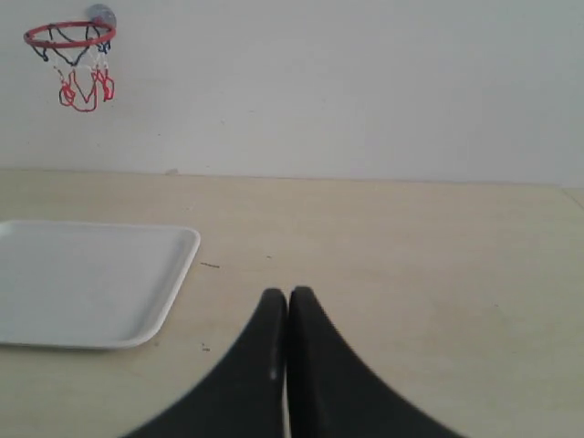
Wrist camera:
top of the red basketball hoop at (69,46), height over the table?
22.0 cm

